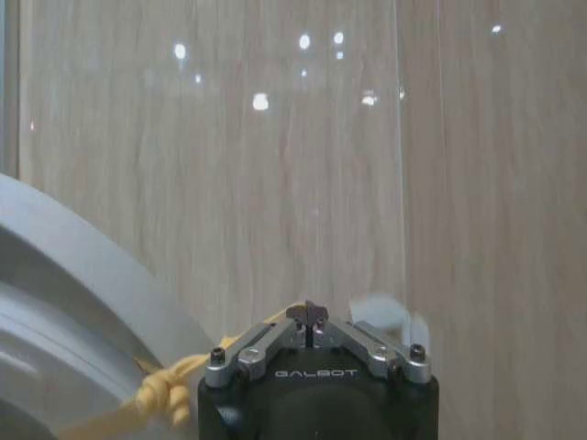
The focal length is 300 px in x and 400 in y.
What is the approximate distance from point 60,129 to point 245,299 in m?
0.594

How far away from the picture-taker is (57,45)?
2.562 feet

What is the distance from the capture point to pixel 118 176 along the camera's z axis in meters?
0.758

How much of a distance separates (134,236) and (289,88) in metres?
0.485

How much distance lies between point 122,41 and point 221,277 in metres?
0.528

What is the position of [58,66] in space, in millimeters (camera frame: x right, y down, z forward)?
(-633, -313, 777)

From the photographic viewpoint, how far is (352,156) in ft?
2.344

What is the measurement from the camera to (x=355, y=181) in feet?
2.344

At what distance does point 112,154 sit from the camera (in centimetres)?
76.0

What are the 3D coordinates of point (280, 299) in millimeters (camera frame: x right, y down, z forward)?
(-41, 138, 726)

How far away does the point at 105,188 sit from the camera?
0.760m

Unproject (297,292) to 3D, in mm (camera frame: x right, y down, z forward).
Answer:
(2, 126, 722)

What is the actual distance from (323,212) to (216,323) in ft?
1.087

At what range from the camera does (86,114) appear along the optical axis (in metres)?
0.768

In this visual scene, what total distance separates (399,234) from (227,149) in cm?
44.5

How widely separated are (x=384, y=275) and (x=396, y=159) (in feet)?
0.686

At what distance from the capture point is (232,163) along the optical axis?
73.7cm

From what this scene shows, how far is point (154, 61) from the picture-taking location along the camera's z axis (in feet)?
2.485
